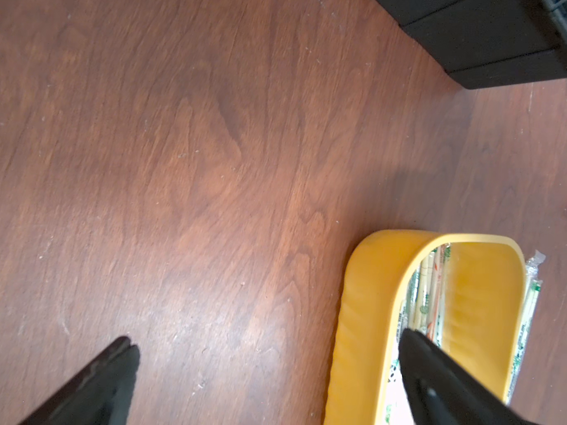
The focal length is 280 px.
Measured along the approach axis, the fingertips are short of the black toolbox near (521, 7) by 135 millimetres.
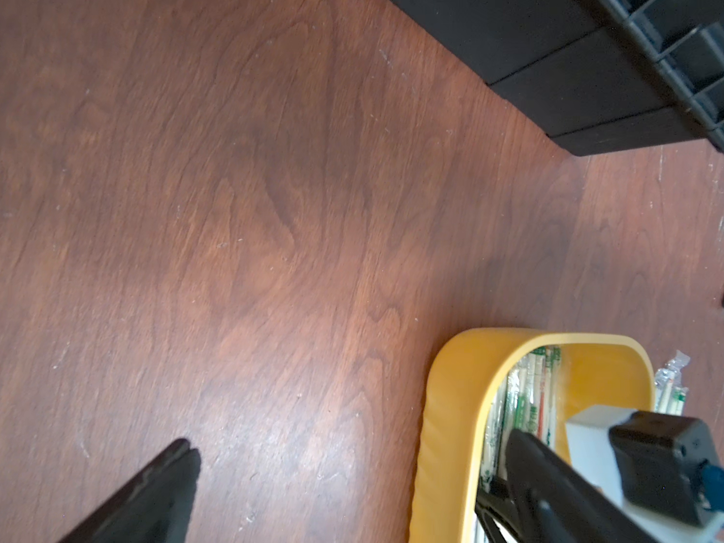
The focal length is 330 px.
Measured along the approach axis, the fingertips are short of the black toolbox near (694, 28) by 100 millimetres.
